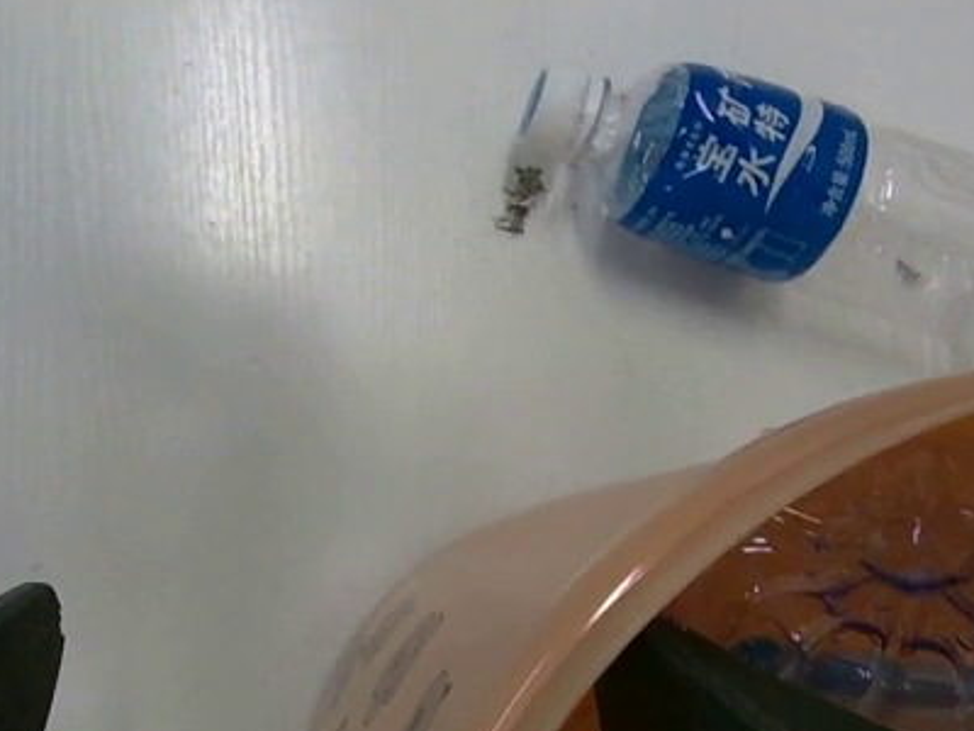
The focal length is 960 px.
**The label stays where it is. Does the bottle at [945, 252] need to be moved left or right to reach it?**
left

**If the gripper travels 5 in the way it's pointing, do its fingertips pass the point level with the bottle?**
no

